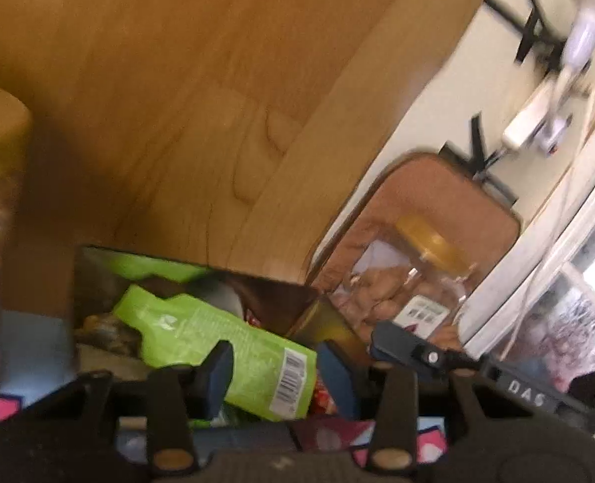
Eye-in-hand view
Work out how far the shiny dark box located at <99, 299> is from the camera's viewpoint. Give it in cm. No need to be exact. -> The camera's distance to the shiny dark box located at <99, 299> comes out to 18cm.
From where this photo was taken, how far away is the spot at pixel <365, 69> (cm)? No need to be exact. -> The estimated depth of the spot at pixel <365, 69> from the camera is 27cm.
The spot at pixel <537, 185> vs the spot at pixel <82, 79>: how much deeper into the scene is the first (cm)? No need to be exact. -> The depth of the spot at pixel <537, 185> exceeds that of the spot at pixel <82, 79> by 30cm.
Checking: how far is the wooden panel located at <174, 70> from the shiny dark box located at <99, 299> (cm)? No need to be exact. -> Measured point to point, the wooden panel located at <174, 70> and the shiny dark box located at <99, 299> are 15cm apart.
